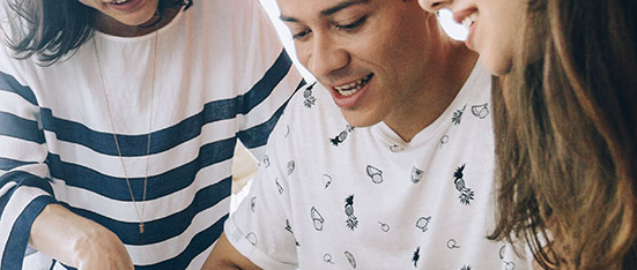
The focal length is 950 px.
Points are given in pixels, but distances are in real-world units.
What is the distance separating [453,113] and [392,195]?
139 millimetres

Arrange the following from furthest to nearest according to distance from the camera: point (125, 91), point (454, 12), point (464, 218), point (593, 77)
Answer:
point (125, 91), point (464, 218), point (454, 12), point (593, 77)

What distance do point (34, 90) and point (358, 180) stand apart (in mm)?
529

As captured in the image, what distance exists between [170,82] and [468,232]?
0.53m

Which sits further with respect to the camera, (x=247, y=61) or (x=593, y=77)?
(x=247, y=61)

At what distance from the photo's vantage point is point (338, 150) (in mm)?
1398

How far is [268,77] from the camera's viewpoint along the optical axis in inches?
61.1

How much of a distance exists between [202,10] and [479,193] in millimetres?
568

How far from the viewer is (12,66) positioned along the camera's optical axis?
56.9 inches

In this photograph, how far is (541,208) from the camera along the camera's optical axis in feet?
3.23

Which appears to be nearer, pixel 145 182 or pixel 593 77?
pixel 593 77

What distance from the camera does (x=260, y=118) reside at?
1544 mm

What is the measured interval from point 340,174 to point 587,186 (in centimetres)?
59

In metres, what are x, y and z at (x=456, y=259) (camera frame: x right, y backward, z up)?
(0.18, -1.28, -0.16)

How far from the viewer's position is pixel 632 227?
77 cm

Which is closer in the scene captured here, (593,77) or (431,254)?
(593,77)

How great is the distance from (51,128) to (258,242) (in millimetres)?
377

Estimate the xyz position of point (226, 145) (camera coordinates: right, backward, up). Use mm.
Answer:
(-150, -1540, -18)

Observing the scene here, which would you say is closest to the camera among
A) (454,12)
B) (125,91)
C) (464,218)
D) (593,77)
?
(593,77)

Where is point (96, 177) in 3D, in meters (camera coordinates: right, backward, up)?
(-0.35, -1.49, -0.07)

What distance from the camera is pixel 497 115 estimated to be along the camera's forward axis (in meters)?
1.12

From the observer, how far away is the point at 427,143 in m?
1.32

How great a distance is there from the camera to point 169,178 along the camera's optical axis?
4.92 ft
